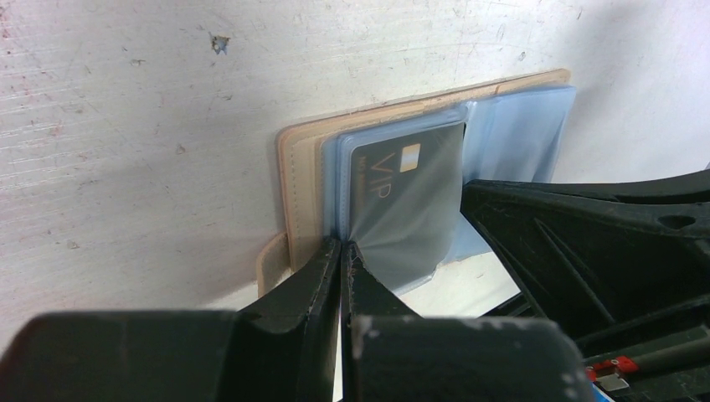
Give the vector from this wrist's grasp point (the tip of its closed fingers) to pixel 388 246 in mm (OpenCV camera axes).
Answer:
(21, 2, 13)

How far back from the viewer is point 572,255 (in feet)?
0.49

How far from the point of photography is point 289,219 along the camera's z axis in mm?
134

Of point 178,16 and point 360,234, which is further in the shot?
point 360,234

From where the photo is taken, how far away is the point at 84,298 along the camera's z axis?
0.364 feet

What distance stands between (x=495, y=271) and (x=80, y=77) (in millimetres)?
262

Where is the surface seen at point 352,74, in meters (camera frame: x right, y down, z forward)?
(0.000, -0.044, 0.121)

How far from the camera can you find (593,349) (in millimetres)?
146

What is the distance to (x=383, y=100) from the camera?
0.13m

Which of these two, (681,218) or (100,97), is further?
(681,218)

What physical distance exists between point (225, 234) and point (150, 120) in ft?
0.15

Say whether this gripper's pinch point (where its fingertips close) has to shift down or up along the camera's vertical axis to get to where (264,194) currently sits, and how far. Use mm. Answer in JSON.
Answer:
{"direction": "up", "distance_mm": 21}

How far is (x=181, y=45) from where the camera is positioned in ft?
0.30

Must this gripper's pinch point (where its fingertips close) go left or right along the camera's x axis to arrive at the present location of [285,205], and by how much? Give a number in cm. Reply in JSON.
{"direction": "left", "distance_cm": 1.9}

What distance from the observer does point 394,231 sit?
16.0cm

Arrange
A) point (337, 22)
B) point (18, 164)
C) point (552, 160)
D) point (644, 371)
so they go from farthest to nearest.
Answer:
1. point (552, 160)
2. point (644, 371)
3. point (337, 22)
4. point (18, 164)

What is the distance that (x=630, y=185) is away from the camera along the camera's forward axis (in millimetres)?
151

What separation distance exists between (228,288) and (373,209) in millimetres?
64

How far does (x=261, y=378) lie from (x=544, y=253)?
5.81 inches

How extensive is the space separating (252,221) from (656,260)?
0.15 metres

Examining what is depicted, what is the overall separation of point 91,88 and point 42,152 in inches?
0.78

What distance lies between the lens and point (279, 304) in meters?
0.08

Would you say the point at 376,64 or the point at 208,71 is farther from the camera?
the point at 376,64

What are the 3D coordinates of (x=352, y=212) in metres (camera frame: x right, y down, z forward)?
(0.000, 0.003, 0.141)

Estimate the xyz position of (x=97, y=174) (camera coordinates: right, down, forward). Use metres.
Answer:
(-0.068, -0.008, 0.095)

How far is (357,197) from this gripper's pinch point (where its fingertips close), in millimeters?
24

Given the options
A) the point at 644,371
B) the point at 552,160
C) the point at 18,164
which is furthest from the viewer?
the point at 552,160
